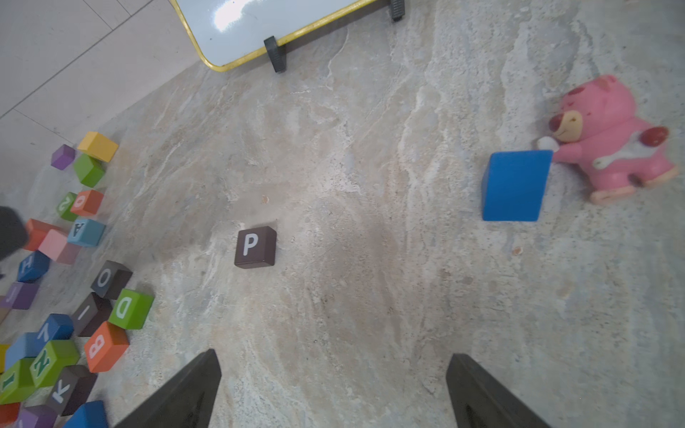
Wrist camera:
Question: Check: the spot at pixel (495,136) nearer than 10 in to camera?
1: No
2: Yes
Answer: 2

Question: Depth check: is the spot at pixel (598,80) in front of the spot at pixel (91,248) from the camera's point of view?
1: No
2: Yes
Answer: 2

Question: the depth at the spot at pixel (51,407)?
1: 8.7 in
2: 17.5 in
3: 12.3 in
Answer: 1

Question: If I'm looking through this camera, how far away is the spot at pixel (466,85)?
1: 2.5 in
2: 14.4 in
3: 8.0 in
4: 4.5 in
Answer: 3

